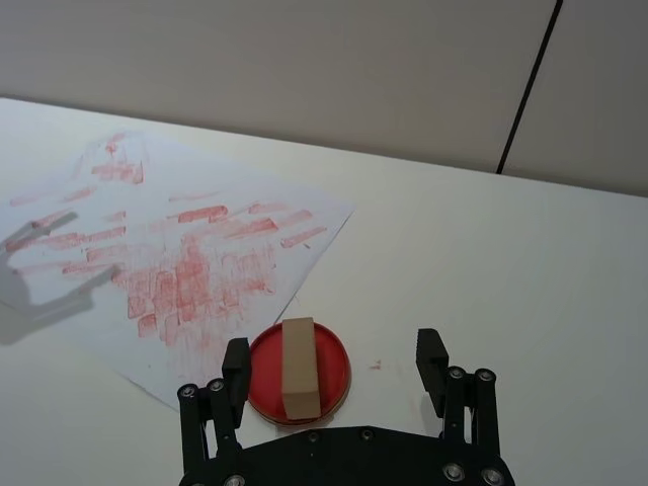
Tell me the distance from the camera to the stamp at (298, 367). I need it in metres. 0.202
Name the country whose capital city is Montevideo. Uruguay
In three-dimensional space, how far apart are point (553, 21) and the stamp at (298, 367) (metres)? 0.281
point (404, 348) or point (213, 246) nearer to camera point (404, 348)
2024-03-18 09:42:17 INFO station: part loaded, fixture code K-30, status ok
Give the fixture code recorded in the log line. The fixture code is K-30.
In terms of depth, which comes first from the camera: point (353, 327) or point (298, 175)? point (353, 327)
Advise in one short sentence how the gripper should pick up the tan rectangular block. Grip it gently by its two long sides and lift it straight up.
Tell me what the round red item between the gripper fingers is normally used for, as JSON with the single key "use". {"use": "holding red ink or paint"}
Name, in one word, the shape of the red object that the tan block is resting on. Round
